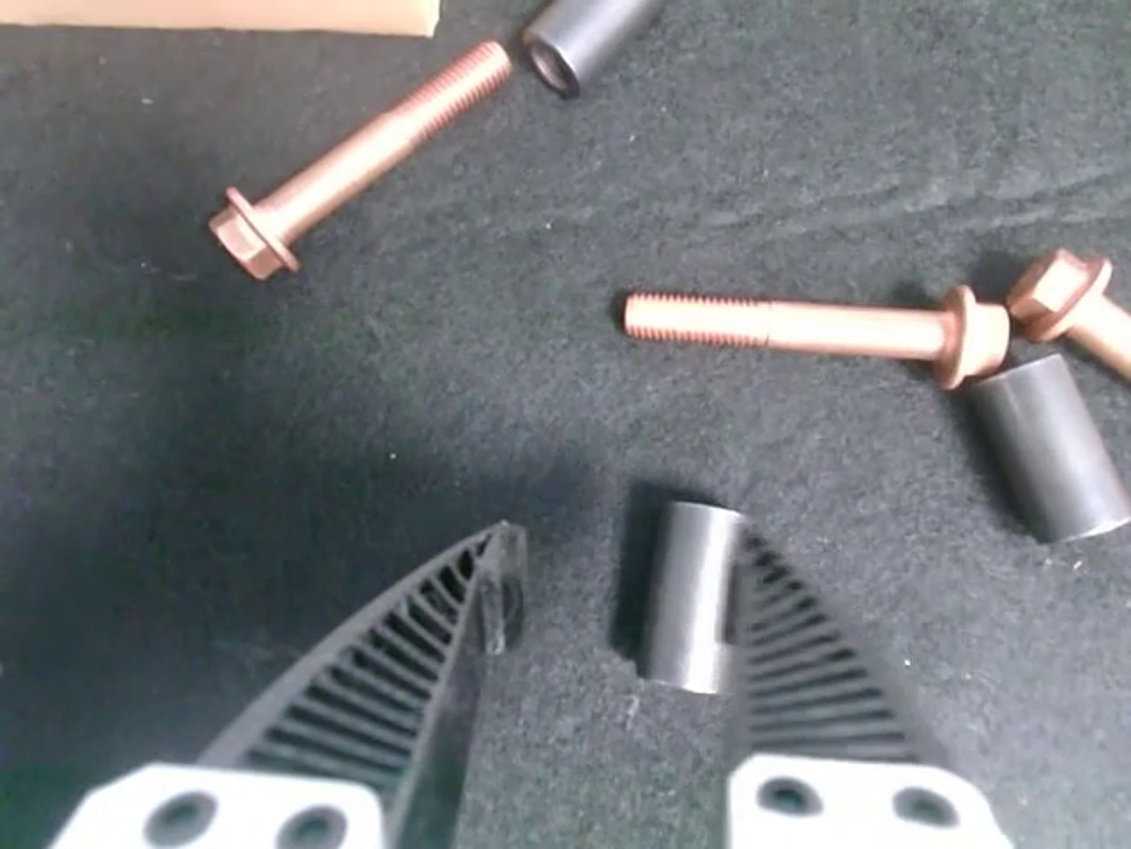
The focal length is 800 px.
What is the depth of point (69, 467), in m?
0.180
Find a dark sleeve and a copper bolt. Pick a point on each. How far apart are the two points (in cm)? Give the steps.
Dark sleeve: pixel (688, 593), depth ≈ 15.6 cm
Copper bolt: pixel (803, 322), depth ≈ 17.0 cm
Offset in the image plane ≈ 6.0 cm
Depth offset = 17.0 − 15.6 = 1.4 cm
Straight-line distance = √(offset in the image plane² + depth offset²) = √(6.0² + 1.4²) = 6.2 cm
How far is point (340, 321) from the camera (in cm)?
18.4
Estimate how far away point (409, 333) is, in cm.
18.2
